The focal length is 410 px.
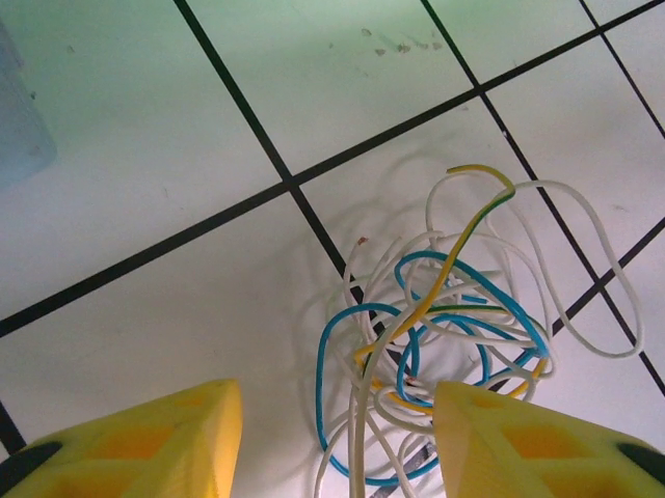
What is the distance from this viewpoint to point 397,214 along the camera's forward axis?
0.496 feet

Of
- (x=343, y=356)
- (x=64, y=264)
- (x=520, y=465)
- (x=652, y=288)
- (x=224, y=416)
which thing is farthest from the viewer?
(x=652, y=288)

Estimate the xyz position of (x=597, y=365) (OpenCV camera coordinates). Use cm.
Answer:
(11.1, 4.7, 16.8)

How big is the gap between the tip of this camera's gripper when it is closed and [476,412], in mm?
32

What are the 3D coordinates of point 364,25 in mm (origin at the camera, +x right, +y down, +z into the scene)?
(14, -91, 165)

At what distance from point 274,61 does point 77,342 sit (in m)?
0.11

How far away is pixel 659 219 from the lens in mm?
201

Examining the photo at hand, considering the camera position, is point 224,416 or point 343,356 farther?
point 343,356

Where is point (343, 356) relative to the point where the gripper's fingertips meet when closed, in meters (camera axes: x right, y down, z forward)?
(0.003, 0.000, 0.039)

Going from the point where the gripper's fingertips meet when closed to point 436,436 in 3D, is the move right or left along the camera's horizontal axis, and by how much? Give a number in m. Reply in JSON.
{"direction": "right", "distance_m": 0.023}

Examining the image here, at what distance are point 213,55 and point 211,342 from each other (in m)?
0.10

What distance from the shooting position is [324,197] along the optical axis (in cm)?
14.3

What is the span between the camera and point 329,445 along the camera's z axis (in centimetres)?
12.5

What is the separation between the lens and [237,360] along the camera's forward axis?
122mm

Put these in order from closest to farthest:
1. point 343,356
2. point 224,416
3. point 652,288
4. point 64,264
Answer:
point 224,416, point 64,264, point 343,356, point 652,288

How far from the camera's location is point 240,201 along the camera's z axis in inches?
5.21

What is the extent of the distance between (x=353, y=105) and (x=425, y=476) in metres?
0.13

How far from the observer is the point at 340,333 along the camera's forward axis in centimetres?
13.4

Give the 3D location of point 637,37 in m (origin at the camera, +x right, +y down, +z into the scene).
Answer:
(0.171, -0.119, 0.227)

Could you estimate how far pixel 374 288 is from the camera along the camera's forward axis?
0.463 ft

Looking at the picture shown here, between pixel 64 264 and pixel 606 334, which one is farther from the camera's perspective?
pixel 606 334

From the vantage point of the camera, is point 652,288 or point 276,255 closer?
point 276,255

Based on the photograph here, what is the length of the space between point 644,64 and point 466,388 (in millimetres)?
241

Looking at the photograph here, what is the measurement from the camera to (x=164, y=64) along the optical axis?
0.437 ft

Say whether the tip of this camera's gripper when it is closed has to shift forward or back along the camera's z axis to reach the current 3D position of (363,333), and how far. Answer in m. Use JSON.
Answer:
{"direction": "forward", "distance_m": 0.043}

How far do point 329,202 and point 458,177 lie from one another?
57mm

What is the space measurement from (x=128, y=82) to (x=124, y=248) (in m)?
0.05
